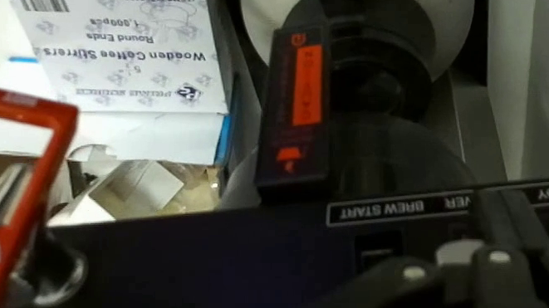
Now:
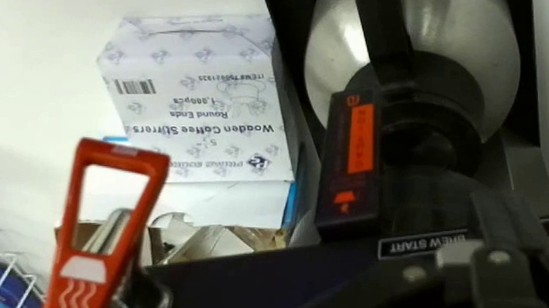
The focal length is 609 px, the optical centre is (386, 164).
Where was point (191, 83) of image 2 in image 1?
[110, 2]
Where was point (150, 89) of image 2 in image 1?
[62, 6]
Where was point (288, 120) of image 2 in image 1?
[221, 48]
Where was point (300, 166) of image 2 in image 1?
[234, 98]
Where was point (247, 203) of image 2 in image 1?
[177, 136]
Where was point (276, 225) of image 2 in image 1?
[209, 160]
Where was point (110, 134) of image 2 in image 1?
[18, 55]
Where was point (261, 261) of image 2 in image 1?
[192, 225]
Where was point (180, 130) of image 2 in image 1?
[99, 55]
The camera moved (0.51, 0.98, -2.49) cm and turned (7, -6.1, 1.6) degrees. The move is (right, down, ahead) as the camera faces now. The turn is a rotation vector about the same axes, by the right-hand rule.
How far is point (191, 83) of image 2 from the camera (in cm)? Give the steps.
Match in image 1: (110, 2)
Lens distortion: small
With the camera's turn undone = (110, 2) rotated by (-7, 6.1, -1.6) degrees = (187, 91)
Shift in y = 91 - 83 = 8 px, too small to triangulate
Estimated depth ~ 50.5 cm
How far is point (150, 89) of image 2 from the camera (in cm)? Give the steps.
Match in image 1: (62, 6)
Lens distortion: small
With the camera's turn undone = (62, 6) rotated by (-7, 6.1, -1.6) degrees = (144, 97)
Shift in y = 97 - 89 = 8 px, too small to triangulate
Estimated depth ~ 51.1 cm
